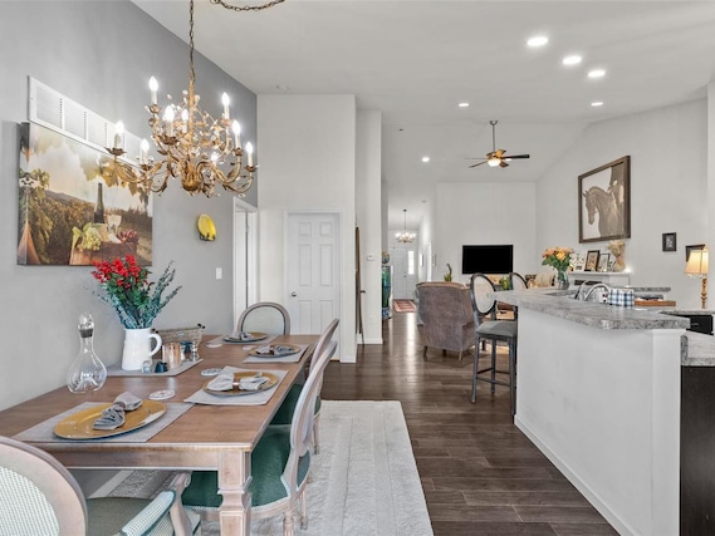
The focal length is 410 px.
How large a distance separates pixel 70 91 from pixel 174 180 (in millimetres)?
1161

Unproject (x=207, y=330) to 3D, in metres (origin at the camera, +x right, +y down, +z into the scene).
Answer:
(-1.51, 0.63, 4.18)

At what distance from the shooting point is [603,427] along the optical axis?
2.15 m

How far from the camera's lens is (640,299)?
4568 millimetres

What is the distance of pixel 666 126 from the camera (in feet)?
19.5

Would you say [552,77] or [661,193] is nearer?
[552,77]

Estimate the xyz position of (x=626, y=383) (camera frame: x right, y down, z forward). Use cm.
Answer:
(128, 55, 195)

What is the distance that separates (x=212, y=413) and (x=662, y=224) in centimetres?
672

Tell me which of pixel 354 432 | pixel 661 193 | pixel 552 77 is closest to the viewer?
pixel 354 432

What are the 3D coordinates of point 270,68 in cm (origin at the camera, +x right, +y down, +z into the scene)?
(-98, -226, 467)

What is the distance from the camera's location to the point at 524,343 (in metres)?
3.32

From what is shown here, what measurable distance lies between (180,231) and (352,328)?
2.75 m

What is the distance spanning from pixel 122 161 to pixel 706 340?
353 centimetres

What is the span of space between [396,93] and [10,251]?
4.71 metres

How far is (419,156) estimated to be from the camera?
8.84 m

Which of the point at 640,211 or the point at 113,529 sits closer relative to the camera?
the point at 113,529

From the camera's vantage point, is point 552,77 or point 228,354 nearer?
point 228,354

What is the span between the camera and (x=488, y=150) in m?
8.44

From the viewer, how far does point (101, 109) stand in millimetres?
2562

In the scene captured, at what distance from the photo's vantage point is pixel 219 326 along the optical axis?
14.5ft

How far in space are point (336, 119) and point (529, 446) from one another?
4.43 metres

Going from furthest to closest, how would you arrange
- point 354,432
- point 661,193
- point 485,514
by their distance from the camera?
point 661,193 > point 354,432 > point 485,514

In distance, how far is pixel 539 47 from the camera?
4.19 m
